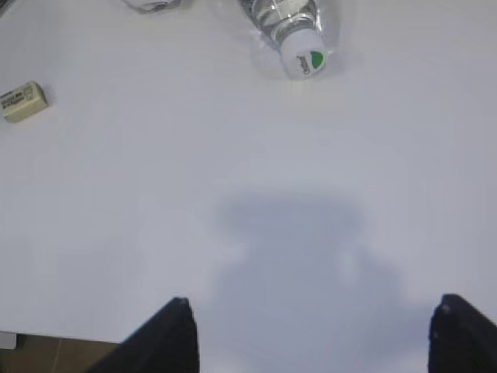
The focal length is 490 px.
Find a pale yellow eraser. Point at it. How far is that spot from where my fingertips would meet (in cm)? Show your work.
Where the fingertips would meet: at (309, 310), depth ≈ 12.1 cm
Pale yellow eraser: at (25, 101), depth ≈ 39.0 cm
Forward = object depth − fingertip depth = 39.0 − 12.1 = 26.9 cm
Right of the fingertips ≈ -22.8 cm
Down from the fingertips ≈ -11.0 cm
Total distance = √(forward² + right² + down²) = √(26.9² + (-22.8)² + (-11.0)²) = 36.9 cm
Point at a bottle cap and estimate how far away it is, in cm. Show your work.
Pixel: (303, 50)
Edge pixels: (293, 33), (314, 74)
Apparent size = √((314 − 293)² + (74 − 33)²) = 46 px
Physical size ≈ 3.4 cm
Depth = focal length × physical size ÷ apparent size = 490 × 3.4 ÷ 46 = 36.2 cm
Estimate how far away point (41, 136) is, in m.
0.391
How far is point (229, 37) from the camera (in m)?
0.404
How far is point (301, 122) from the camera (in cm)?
36.9
